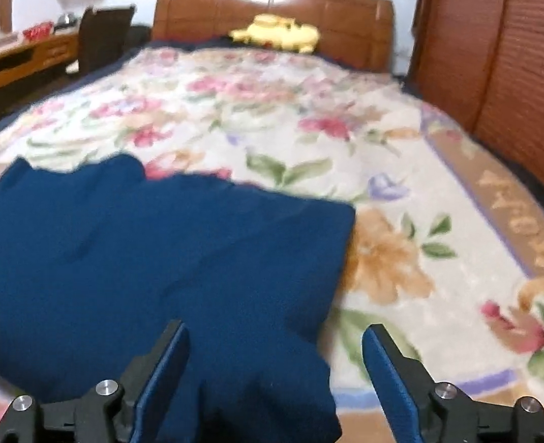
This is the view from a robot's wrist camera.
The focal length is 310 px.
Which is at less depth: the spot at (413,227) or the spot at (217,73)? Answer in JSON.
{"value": "spot at (413,227)"}

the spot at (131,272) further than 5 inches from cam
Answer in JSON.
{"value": true}

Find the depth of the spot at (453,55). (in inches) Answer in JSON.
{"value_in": 39.7}

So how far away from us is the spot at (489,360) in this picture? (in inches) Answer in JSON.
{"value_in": 8.4}

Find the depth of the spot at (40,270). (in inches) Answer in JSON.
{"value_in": 8.8}

